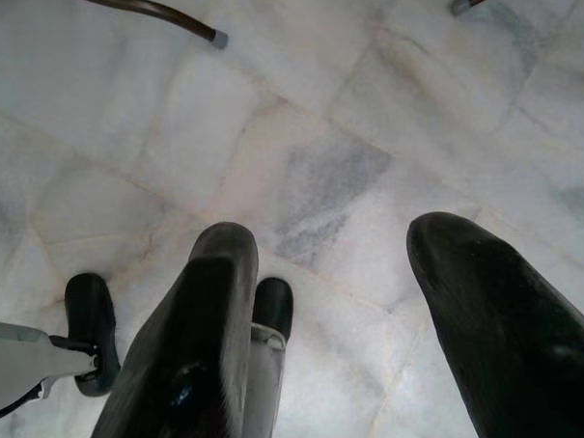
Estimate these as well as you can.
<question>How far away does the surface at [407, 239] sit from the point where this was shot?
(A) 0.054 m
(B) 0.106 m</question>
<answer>(B)</answer>
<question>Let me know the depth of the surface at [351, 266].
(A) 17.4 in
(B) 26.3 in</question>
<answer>(B)</answer>
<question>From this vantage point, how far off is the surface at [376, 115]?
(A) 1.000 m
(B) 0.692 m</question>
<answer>(B)</answer>
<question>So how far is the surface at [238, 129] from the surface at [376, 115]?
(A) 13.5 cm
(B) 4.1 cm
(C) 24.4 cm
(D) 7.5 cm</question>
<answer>(C)</answer>
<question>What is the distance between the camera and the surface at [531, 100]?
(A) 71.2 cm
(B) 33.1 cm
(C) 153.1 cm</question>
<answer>(A)</answer>
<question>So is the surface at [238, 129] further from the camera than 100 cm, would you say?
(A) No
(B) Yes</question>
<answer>(A)</answer>
